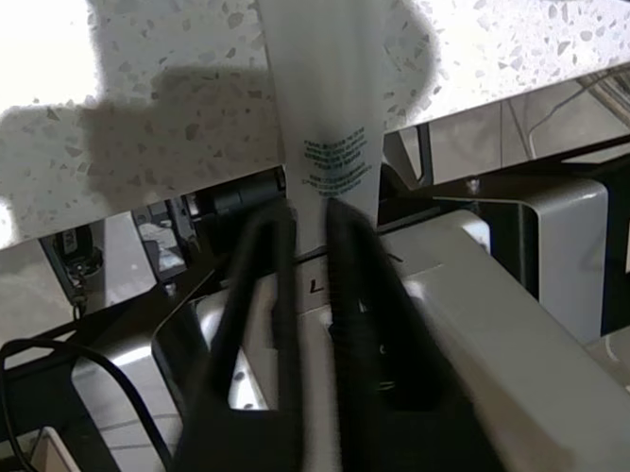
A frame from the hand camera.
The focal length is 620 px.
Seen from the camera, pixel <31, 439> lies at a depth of 14.8in.
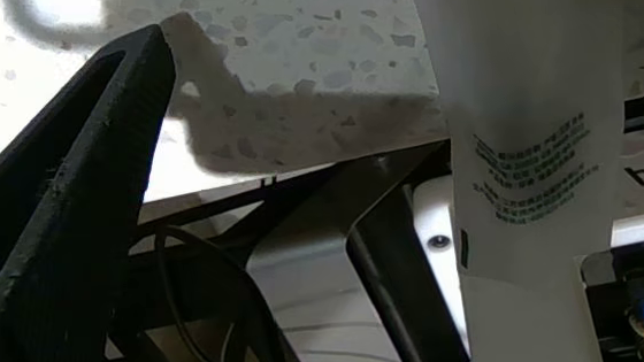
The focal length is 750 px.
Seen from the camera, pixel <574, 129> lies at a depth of 4.9in.
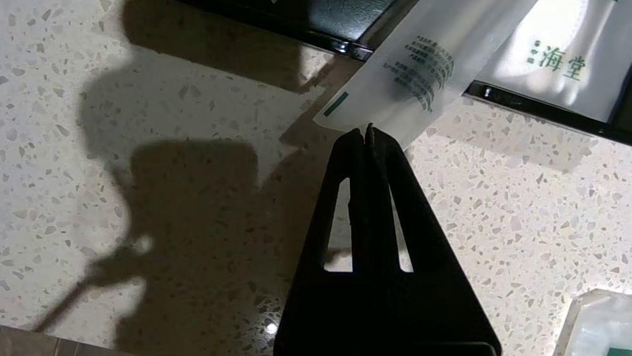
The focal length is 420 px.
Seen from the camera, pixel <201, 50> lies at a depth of 6.7in.
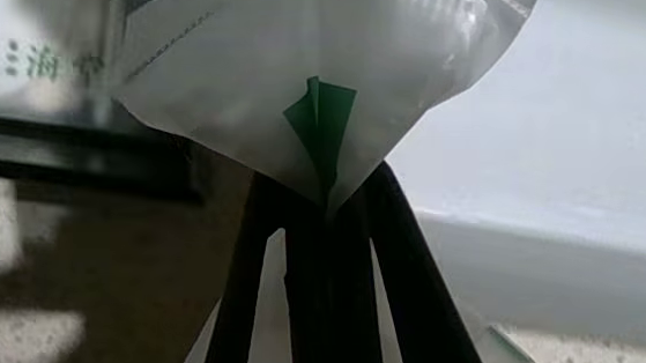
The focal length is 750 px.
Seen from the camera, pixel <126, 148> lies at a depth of 7.7in.
